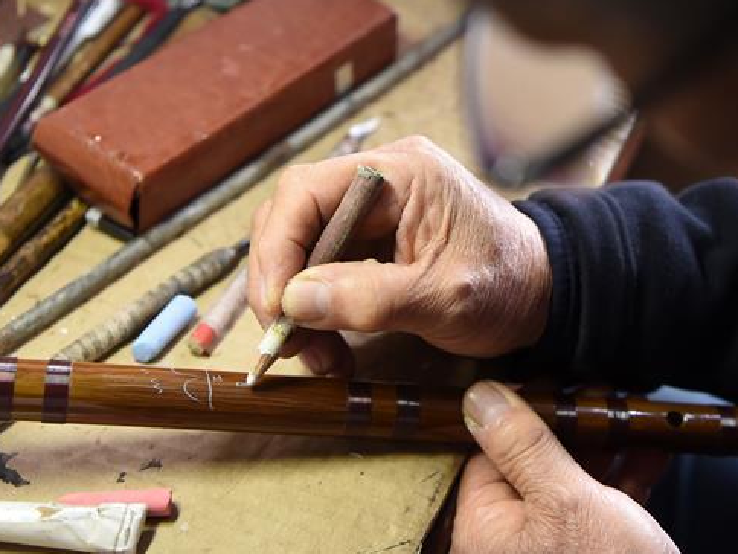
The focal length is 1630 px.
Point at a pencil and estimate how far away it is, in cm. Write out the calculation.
Location: (324, 255)
Edge pixels: (247, 386), (374, 168)
Size in pixels = √((374 − 247)² + (386 − 168)²) = 252 px
Actual size ≈ 10.4 cm
Depth = focal length × actual size ÷ size in pixels = 1630 × 10.4 ÷ 252 = 67.3 cm
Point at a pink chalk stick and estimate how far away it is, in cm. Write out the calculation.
Location: (124, 496)
Edge pixels: (57, 498), (170, 501)
Size in pixels = √((170 − 57)² + (501 − 498)²) = 113 px
Actual size ≈ 4.5 cm
Depth = focal length × actual size ÷ size in pixels = 1630 × 4.5 ÷ 113 = 64.9 cm
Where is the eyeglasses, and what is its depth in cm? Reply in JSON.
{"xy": [651, 89], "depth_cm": 43.3}
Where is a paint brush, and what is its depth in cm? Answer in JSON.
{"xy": [34, 84], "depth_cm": 80.2}
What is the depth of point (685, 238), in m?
0.724
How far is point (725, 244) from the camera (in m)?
0.727
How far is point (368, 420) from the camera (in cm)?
66.7
